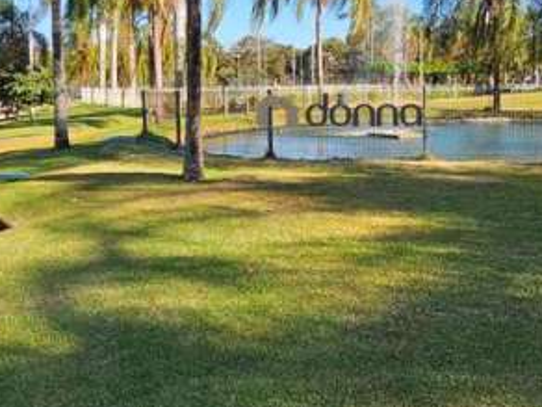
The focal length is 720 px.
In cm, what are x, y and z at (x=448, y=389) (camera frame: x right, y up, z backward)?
(83, -86, -343)

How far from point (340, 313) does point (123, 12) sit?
74.8 feet

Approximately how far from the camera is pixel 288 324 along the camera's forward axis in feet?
14.4

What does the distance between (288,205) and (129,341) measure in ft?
12.9

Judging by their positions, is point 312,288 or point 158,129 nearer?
point 312,288

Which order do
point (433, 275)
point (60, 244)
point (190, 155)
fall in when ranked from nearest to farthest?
1. point (433, 275)
2. point (60, 244)
3. point (190, 155)

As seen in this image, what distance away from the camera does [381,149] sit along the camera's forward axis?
1449 centimetres

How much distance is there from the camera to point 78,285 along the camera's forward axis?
217 inches

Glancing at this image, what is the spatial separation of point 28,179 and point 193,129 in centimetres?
298

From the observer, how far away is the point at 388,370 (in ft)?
12.0

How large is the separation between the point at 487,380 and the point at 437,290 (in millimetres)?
1387

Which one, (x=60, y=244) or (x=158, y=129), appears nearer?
(x=60, y=244)

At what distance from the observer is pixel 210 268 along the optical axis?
5.67 meters

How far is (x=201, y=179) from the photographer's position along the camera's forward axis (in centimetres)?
1008

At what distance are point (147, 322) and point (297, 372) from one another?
1.25 metres

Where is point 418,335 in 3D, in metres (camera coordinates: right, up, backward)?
(0.83, -0.73, -4.09)

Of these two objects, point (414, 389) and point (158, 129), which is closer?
point (414, 389)

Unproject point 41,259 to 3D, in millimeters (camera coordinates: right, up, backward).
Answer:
(-1875, -433, -6372)

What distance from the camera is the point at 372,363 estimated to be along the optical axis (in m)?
3.77

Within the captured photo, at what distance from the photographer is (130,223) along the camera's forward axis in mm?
7467

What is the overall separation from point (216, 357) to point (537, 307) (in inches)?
77.1

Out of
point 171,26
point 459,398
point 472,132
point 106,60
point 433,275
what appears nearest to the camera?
point 459,398

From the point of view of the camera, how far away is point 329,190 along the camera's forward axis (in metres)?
9.01
